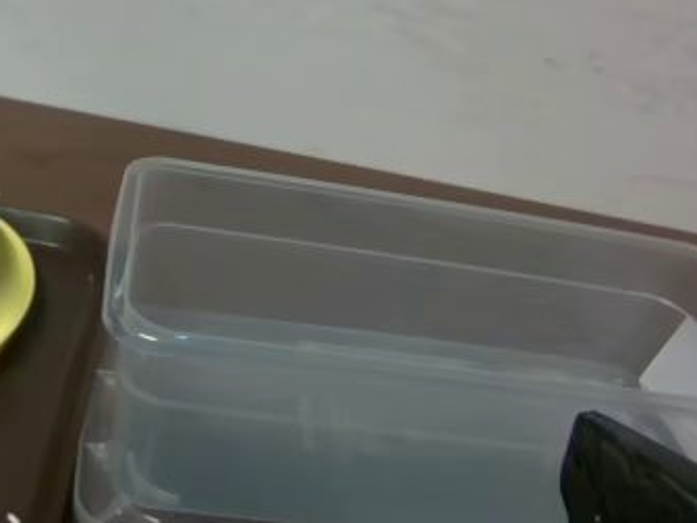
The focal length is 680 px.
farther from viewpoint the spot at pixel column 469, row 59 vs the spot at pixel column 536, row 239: spot at pixel column 469, row 59
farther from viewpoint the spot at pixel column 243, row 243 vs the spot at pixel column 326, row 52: spot at pixel column 326, row 52
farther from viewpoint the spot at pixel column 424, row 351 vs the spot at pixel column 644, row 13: spot at pixel column 644, row 13
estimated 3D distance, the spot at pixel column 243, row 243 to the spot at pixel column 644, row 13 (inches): 17.1
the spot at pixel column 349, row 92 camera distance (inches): 23.4
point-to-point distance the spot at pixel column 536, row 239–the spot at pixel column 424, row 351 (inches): 3.5
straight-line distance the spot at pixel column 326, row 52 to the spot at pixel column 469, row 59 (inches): 4.8
